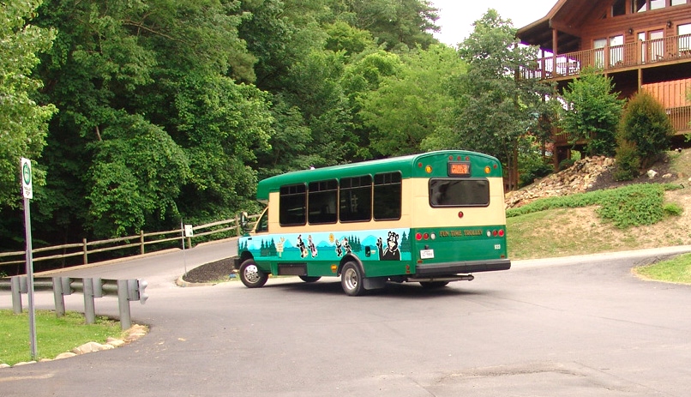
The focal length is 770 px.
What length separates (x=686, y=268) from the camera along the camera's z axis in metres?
18.0

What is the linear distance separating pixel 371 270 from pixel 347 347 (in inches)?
243

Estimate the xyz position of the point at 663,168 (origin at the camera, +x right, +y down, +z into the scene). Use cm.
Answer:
(1246, -117, 3011)

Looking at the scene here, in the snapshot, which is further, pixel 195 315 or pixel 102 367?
pixel 195 315

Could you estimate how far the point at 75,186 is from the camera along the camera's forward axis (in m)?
36.1

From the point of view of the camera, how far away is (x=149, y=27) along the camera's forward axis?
35781 millimetres

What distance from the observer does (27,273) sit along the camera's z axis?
33.7ft

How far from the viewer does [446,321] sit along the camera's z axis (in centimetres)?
1255

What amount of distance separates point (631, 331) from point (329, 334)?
169 inches

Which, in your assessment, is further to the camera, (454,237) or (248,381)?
(454,237)

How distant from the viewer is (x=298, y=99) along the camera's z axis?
53.5m

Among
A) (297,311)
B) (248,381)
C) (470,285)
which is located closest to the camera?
(248,381)

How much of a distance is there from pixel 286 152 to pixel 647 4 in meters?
22.8

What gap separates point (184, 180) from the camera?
3466cm

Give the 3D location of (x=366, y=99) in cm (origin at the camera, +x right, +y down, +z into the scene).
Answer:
(155, -735, 5691)

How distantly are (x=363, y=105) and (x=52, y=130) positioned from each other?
24.8 meters

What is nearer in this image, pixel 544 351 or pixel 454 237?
pixel 544 351

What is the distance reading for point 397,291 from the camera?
704 inches

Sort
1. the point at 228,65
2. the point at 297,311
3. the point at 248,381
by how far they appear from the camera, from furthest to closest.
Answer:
the point at 228,65, the point at 297,311, the point at 248,381

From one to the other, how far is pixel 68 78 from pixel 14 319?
20.6 m

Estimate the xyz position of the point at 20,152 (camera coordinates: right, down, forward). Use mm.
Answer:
(-9806, -1395, 23203)

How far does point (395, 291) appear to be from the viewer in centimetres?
1788

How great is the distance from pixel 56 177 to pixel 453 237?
82.0 feet
